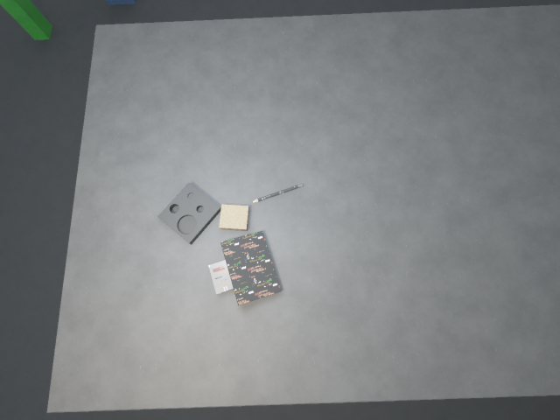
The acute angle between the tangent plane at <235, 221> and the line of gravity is 90 deg.
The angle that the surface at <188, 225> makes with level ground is 0 deg.
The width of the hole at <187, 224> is 0.048 m.
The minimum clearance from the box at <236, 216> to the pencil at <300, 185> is 0.014 m.
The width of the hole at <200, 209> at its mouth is 0.018 m.
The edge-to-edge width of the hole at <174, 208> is 0.024 m.
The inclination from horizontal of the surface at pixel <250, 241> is 12 deg.
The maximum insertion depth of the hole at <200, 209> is 0.013 m.
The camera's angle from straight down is 15 deg.
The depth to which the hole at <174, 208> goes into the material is 0.019 m.
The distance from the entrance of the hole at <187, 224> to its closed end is 0.010 m.
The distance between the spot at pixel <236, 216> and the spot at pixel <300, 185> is 0.175 m.
